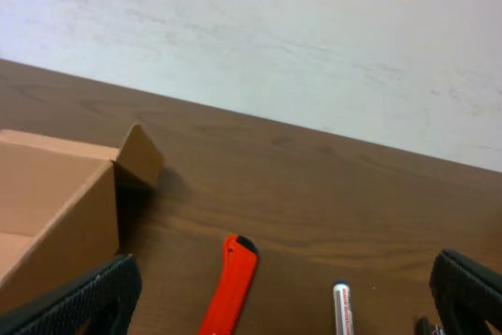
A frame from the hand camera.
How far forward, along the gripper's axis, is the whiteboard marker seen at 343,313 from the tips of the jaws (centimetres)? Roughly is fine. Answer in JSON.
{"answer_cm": 12}
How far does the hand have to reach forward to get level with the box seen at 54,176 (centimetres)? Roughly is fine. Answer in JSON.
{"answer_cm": 15}
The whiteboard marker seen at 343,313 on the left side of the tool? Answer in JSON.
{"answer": false}
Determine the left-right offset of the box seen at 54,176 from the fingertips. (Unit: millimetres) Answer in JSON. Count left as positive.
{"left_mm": 188}
